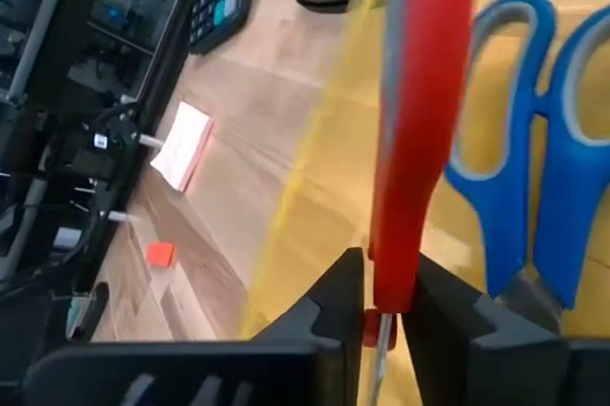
The gap between the jaw tips and the red-handled scissors seen at x=416, y=128 is about 6.4 centimetres.
